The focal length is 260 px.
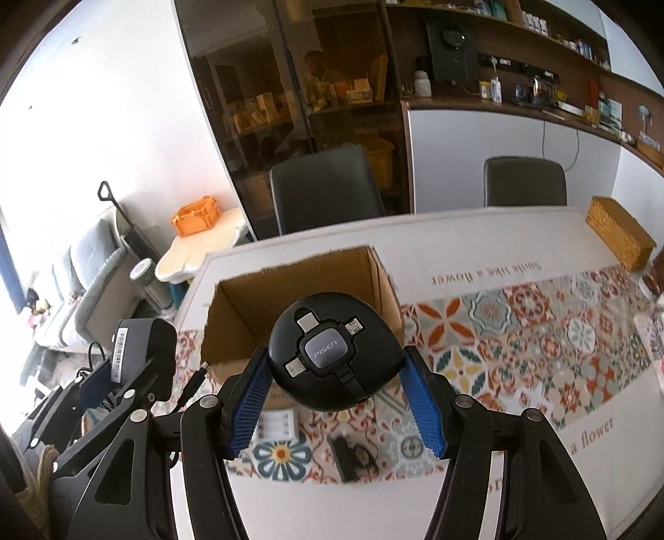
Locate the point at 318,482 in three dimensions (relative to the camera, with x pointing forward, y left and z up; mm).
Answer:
(270, 24, -263)

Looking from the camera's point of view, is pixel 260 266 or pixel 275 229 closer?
pixel 260 266

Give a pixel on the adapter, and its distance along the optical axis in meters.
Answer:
(137, 353), 0.110 meters

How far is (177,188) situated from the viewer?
142.8cm

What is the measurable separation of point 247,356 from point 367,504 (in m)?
0.29

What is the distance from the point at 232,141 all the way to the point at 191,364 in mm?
1059

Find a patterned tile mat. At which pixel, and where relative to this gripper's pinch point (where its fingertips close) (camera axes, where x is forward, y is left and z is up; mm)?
[519, 332], offset (226, -316, -44)

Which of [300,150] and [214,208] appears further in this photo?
[214,208]

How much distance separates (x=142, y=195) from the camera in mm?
1423

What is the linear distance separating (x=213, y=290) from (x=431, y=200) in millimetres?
976

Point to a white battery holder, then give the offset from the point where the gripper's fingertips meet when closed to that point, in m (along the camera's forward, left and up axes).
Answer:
(276, 424), offset (0.203, 0.089, -0.167)

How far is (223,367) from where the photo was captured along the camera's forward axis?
9.87 inches

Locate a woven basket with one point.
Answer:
[618,237]

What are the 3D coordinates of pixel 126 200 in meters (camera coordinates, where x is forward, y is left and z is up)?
(1.423, 1.648, 0.673)

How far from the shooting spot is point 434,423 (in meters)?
0.07

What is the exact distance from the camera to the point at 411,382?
0.321 feet

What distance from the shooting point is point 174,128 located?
113.6 centimetres

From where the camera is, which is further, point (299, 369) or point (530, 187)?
point (530, 187)

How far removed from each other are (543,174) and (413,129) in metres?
0.53

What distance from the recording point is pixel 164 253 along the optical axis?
5.858 ft

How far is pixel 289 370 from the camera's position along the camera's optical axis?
0.10 meters
